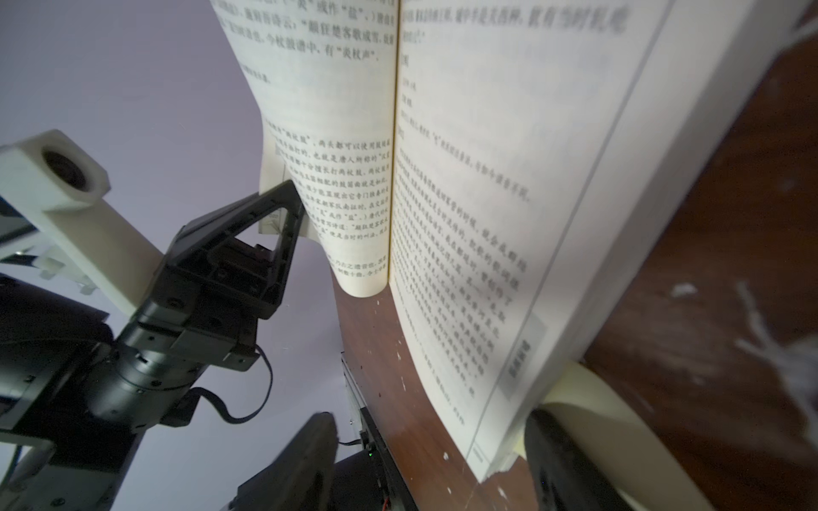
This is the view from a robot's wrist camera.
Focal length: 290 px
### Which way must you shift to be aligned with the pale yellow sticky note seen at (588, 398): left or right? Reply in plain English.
To center on the pale yellow sticky note seen at (588, 398), the arm must translate right.

